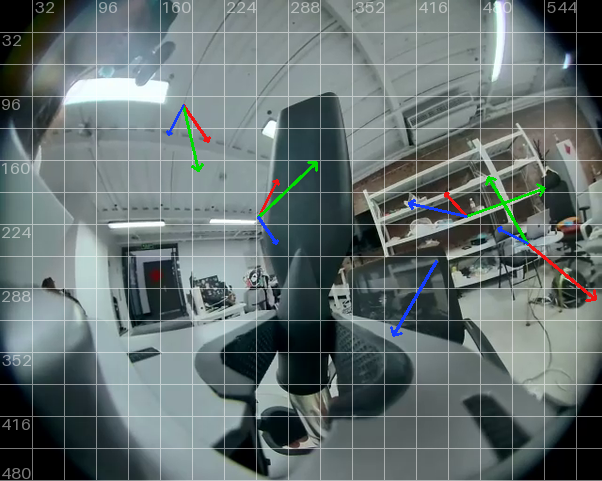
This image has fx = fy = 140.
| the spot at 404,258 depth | 0.60 metres. |
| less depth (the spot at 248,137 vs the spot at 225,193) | The spot at 248,137. |
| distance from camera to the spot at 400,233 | 2.49 metres. |
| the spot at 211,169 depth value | 2.04 metres. |
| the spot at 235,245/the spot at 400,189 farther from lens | The spot at 235,245. |
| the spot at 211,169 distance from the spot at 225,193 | 0.82 metres. |
